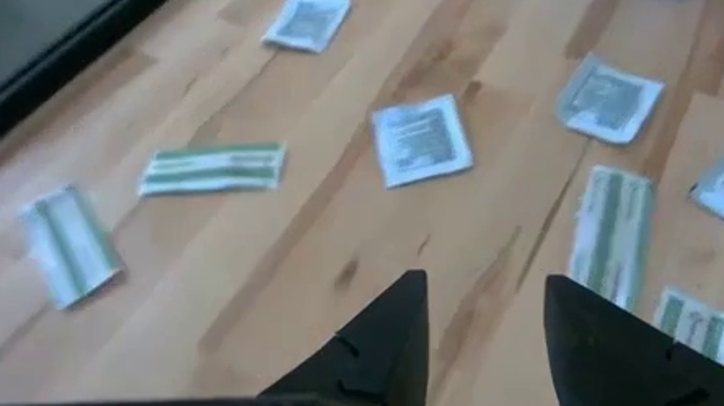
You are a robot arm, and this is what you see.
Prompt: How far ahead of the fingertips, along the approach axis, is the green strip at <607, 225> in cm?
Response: 16.0

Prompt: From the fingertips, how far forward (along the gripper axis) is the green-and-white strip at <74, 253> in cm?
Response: 17.4

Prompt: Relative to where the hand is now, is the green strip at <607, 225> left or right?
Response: right

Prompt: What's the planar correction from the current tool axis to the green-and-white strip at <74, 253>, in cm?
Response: left by 22.2, down by 7.4

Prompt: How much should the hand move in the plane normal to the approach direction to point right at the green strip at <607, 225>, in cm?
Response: right by 7.5, down by 5.0

